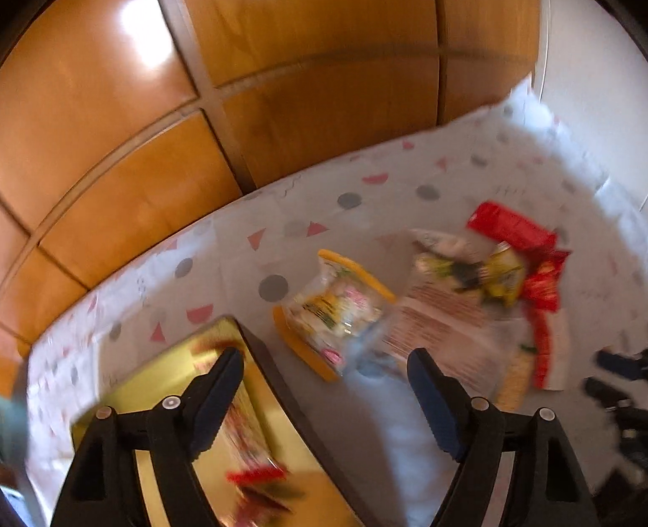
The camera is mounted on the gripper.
Q1. Given point (130, 377) and point (516, 172), return the one closer to the camera.
A1. Point (130, 377).

Q2. Point (197, 322) — depth?
A2. 24.3 cm.

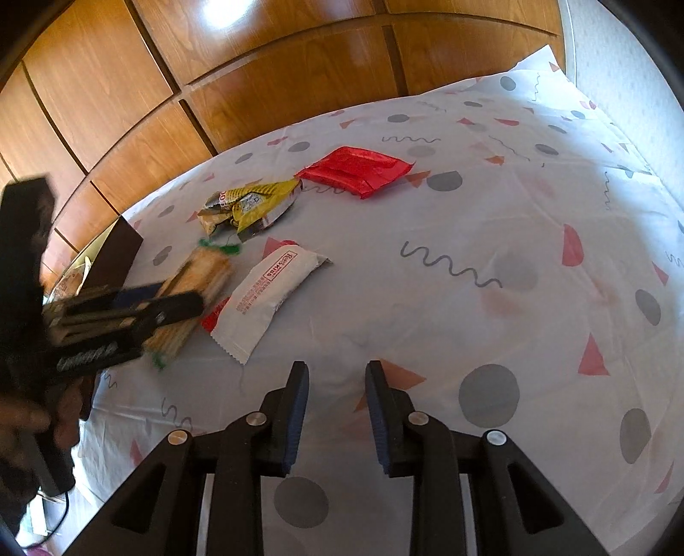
Q3. Given point (425, 192) and point (210, 109), return the one closer to the camera.
A3. Point (425, 192).

Q4. Point (452, 424) — depth?
A4. 9.7 cm.

